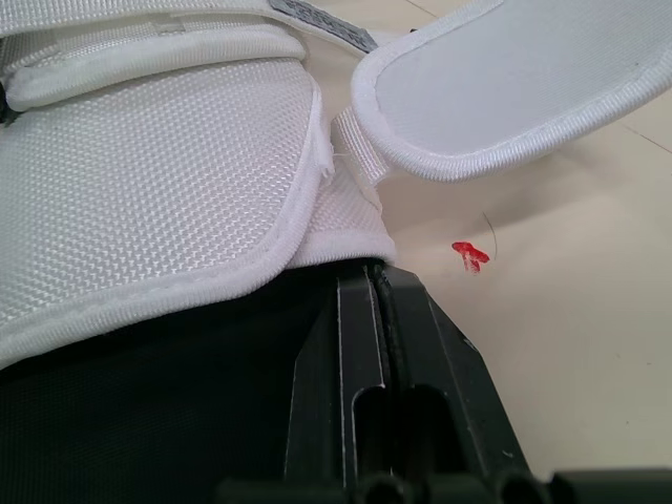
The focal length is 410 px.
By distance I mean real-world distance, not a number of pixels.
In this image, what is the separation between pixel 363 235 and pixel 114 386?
0.058 meters

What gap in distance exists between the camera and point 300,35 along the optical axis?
4.56 inches

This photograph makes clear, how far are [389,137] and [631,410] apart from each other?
86mm

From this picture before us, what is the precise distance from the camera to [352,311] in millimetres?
72

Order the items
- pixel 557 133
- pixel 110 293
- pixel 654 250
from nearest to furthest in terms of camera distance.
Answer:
pixel 110 293, pixel 557 133, pixel 654 250

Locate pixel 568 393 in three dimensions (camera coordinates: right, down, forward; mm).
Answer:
(54, 33, 96)

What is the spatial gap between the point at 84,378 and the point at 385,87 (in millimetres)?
98

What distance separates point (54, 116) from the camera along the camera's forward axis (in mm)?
89

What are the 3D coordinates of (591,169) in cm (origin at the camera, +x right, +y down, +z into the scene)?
(9.6, -3.1, 15.4)

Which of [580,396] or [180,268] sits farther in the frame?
[580,396]

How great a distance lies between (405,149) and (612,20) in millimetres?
54

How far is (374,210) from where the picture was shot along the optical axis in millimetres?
103

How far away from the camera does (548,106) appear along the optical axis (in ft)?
0.303

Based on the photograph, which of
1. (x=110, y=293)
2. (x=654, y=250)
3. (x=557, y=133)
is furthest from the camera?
(x=654, y=250)

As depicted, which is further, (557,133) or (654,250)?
(654,250)

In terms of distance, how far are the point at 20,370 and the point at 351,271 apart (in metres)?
0.068

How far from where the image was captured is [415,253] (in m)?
0.123

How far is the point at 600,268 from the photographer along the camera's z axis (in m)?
0.122

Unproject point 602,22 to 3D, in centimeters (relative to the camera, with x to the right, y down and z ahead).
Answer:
(6.1, -5.3, 9.3)

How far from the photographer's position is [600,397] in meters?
0.095

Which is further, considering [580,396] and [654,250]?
[654,250]

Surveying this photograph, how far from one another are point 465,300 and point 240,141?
72 millimetres

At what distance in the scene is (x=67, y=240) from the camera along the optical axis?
2.91 inches
